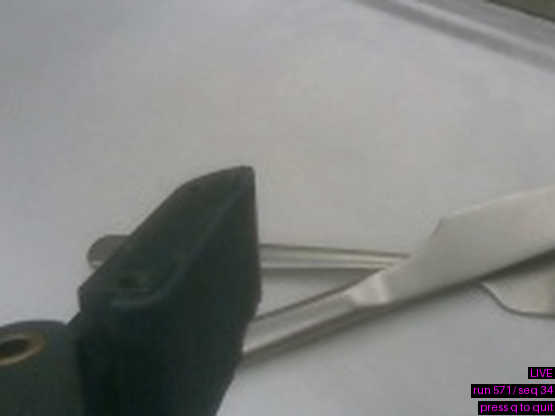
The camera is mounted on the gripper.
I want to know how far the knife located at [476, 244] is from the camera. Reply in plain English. The depth of the knife located at [476, 244] is 19.0 centimetres.
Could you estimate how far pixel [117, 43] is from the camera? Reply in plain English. Pixel [117, 43] lies at roughly 31.1 centimetres from the camera.
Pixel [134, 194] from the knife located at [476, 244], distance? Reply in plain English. The direct distance between pixel [134, 194] and the knife located at [476, 244] works out to 12.6 centimetres.
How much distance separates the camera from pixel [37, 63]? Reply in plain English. The image puts pixel [37, 63] at a depth of 31.7 centimetres.
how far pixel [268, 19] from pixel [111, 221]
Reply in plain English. A string stretched from pixel [268, 19] to pixel [111, 221] would measure 11.5 centimetres.
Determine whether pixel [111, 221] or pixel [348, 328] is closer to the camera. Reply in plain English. Of pixel [111, 221] and pixel [348, 328], nearest the camera position is pixel [348, 328].
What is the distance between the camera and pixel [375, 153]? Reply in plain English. Pixel [375, 153] lies at roughly 22.8 centimetres from the camera.
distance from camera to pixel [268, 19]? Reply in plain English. The camera sees pixel [268, 19] at a depth of 29.3 centimetres.
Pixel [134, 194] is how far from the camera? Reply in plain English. Relative to the camera, pixel [134, 194] sits at a depth of 24.9 centimetres.
